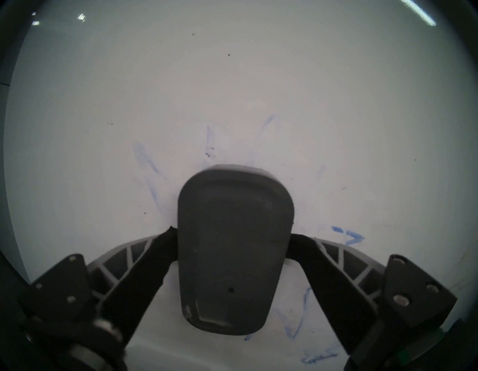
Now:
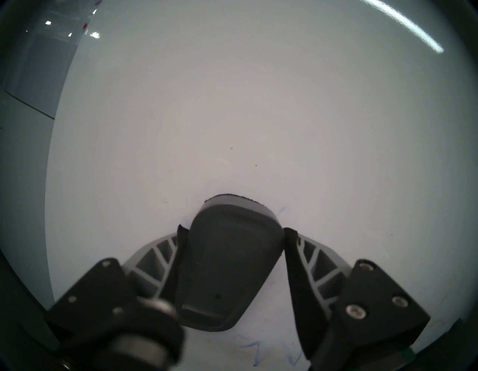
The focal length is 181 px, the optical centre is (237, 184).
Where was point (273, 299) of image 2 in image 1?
hidden
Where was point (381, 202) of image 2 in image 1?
[401, 112]
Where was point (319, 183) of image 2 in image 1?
[321, 78]
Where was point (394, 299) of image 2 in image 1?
on the gripper
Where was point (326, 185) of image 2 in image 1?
[330, 82]
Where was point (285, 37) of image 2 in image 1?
out of view
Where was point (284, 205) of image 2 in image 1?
[272, 113]
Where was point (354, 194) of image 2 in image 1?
[368, 97]
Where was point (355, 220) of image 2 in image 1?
[371, 134]
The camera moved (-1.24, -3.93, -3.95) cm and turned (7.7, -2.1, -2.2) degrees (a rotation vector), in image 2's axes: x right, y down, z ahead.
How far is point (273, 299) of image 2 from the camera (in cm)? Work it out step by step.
Match in image 1: hidden, so can't triangulate
Estimated depth ~ 15.1 cm
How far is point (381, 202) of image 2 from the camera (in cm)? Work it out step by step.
Match in image 1: (401, 112)
Lens distortion: too large to triangulate
Estimated depth ~ 12.6 cm
